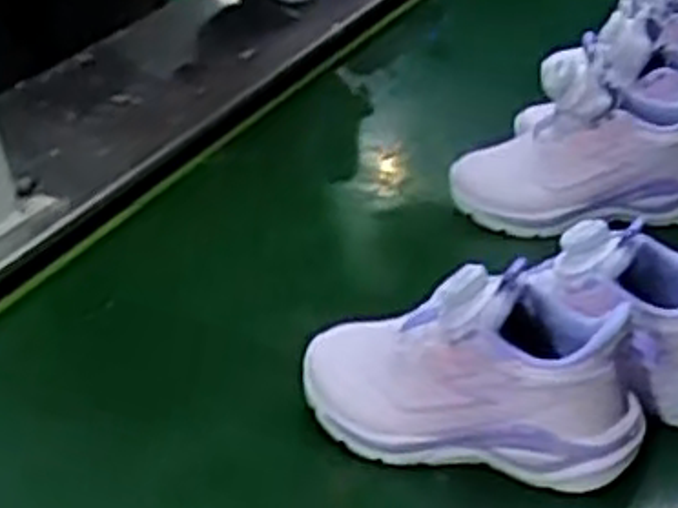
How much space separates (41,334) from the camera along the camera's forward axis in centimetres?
80.6

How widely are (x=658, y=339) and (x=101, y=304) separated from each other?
1.320 ft

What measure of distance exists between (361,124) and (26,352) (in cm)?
42.4

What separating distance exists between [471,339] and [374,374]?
0.073m

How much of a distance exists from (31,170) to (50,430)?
1.010 ft

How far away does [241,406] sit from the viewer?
0.700 m

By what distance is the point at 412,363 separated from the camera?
0.622m

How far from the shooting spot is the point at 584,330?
0.597 meters

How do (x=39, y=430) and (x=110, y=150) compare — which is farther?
(x=110, y=150)

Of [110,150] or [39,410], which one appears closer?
[39,410]

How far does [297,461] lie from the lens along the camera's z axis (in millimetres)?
647

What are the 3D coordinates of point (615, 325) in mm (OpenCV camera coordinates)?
(143, 37, 563)

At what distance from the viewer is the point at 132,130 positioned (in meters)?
1.060

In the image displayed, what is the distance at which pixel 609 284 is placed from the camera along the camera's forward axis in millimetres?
606

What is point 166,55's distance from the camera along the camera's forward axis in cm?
116.5

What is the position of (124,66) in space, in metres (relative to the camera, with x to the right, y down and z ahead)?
(-0.214, -0.195, 1.205)

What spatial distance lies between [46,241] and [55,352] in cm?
15.6

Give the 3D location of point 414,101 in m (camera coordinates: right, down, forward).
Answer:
(0.078, -0.153, 1.115)

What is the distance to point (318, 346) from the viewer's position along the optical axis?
0.690 meters

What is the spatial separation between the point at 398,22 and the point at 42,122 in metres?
0.462
